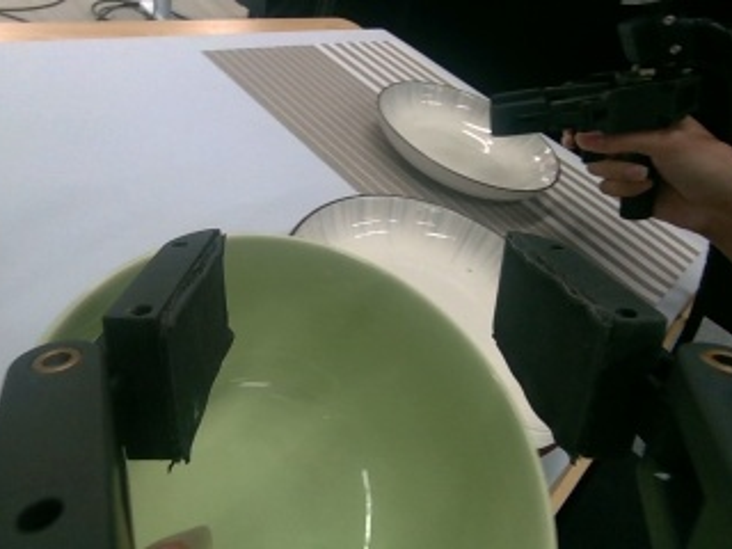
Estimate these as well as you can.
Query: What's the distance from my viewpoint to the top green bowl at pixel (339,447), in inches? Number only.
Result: 7.1
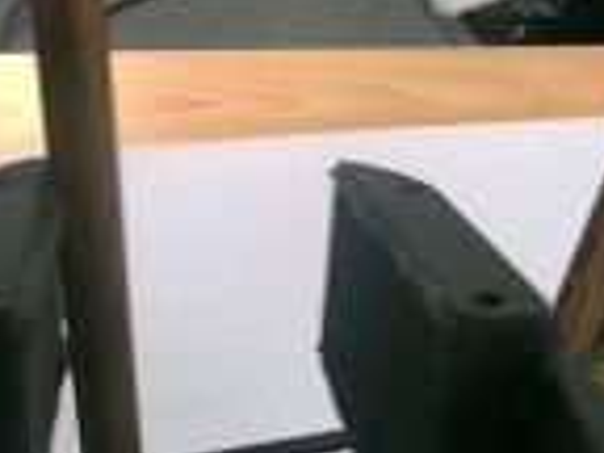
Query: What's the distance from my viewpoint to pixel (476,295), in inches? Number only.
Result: 3.3
